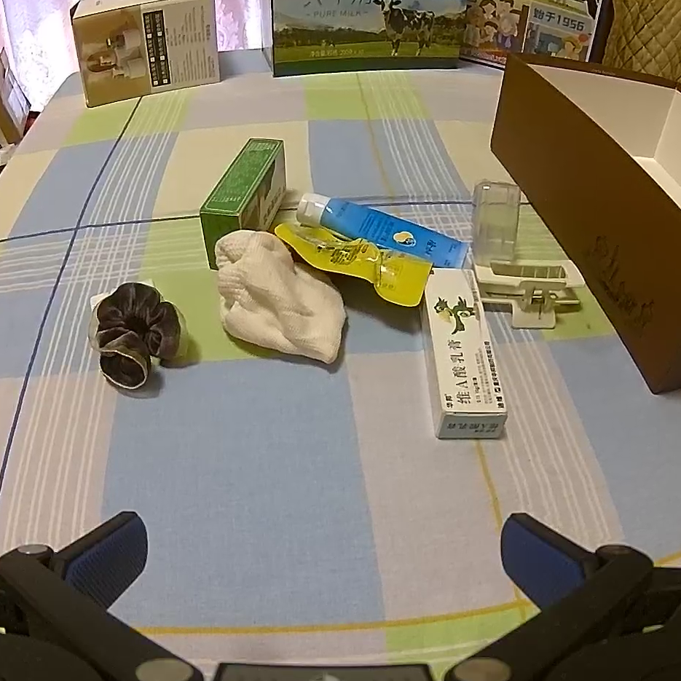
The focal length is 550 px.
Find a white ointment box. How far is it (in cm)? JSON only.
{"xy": [467, 356], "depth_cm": 31.1}
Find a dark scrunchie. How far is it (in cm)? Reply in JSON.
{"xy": [134, 334], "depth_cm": 30.9}
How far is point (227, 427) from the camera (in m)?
0.309
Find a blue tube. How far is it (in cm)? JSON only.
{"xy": [387, 229], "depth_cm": 41.6}
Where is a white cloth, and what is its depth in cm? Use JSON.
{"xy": [278, 305], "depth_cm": 31.9}
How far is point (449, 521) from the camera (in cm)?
27.5
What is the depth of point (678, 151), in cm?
49.6
